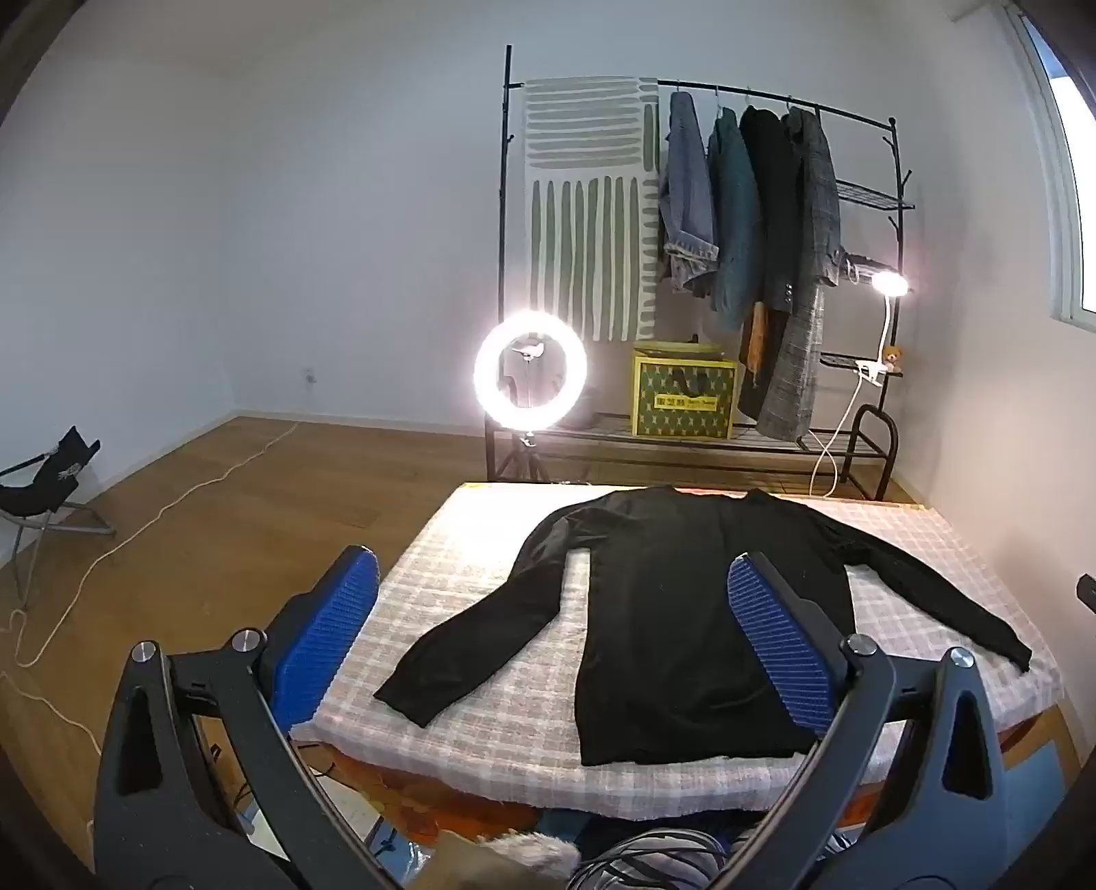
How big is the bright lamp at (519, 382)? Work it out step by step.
Actual span: about 27.8 cm
Endpoints: (489, 415), (570, 327)
Span in the image = sqrt((570 - 489)^2 + (415 - 327)^2) = 120 px
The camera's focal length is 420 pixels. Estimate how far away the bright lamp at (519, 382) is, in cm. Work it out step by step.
Depth = focal length * actual span / span in the image = 420 * 27.8 / 120 = 97.3 cm
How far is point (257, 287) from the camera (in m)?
1.791
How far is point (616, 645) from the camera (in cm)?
49.8
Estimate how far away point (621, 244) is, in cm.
118.5
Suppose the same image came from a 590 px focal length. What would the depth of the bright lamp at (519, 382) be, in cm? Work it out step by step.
Depth = focal length * actual span / span in the image = 590 * 27.8 / 120 = 136.7 cm
